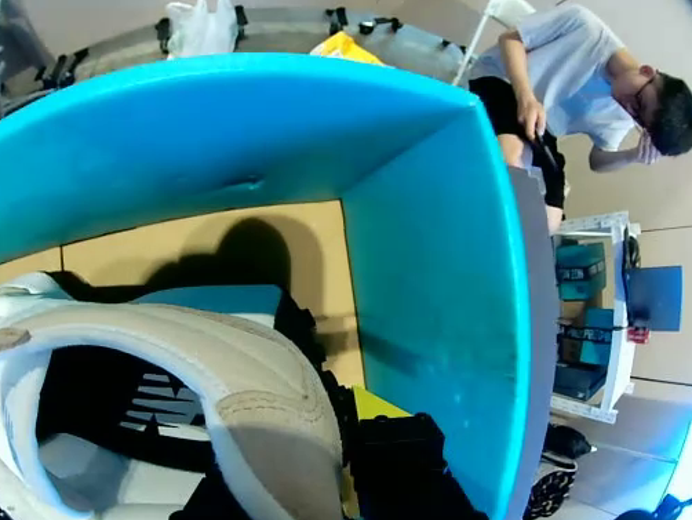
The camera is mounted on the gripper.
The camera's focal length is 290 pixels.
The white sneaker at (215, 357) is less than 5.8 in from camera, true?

Yes.

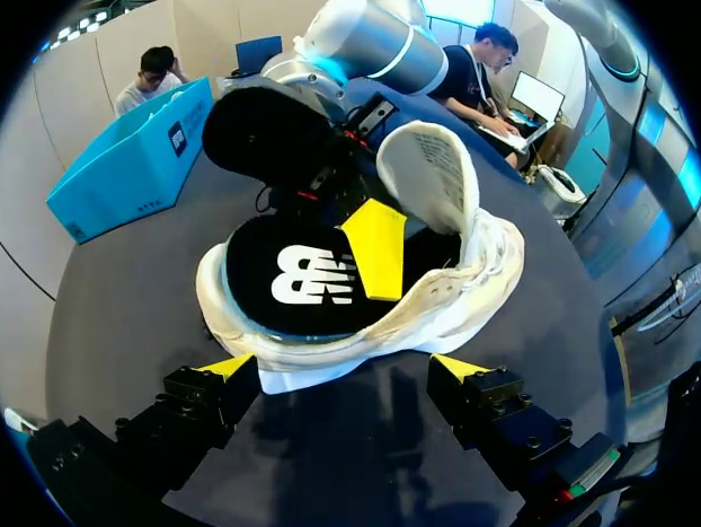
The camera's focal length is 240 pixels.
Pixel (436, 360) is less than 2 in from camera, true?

No.

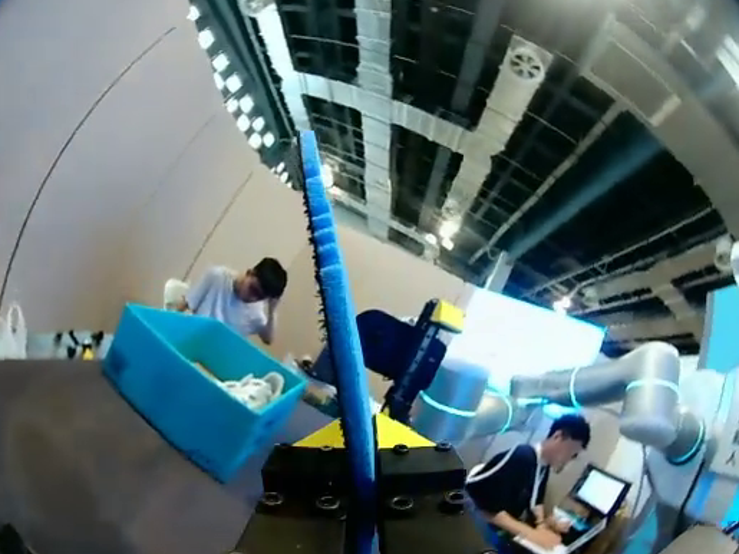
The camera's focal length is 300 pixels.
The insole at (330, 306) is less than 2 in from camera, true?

No.

